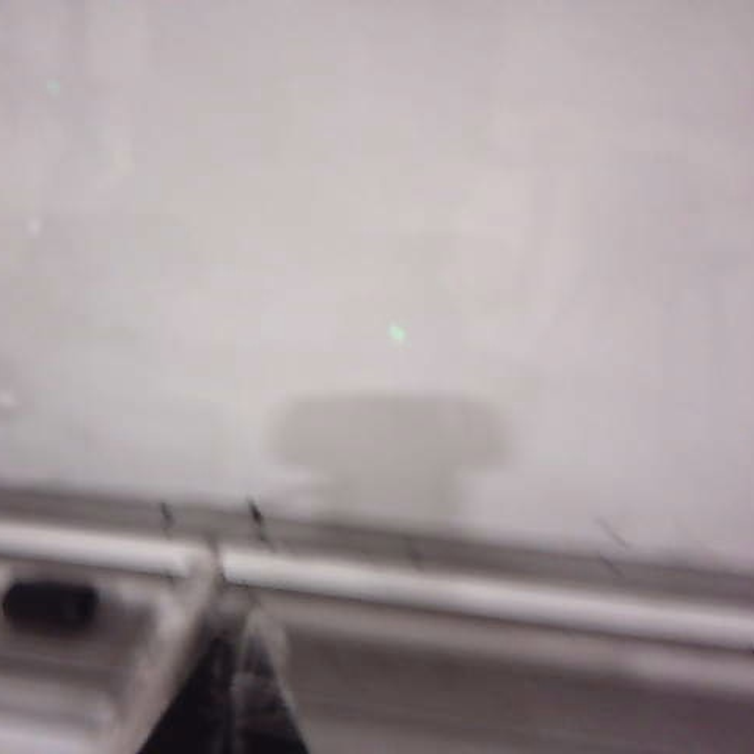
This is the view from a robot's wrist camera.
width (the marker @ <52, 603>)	2.2 cm
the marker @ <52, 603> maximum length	3.8 cm
